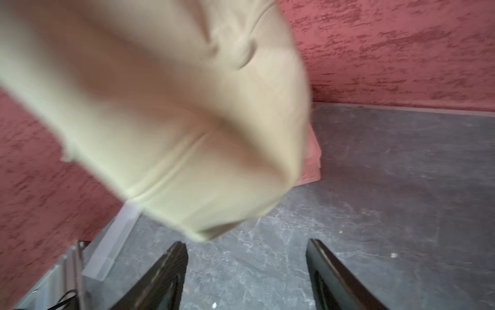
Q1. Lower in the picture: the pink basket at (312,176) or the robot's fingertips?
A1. the robot's fingertips

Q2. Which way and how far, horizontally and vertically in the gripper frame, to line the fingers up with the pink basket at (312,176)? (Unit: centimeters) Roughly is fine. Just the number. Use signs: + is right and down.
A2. [+13, +10]

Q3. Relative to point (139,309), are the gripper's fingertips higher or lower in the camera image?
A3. higher

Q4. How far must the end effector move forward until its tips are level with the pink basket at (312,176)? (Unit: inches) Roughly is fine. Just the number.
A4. 9

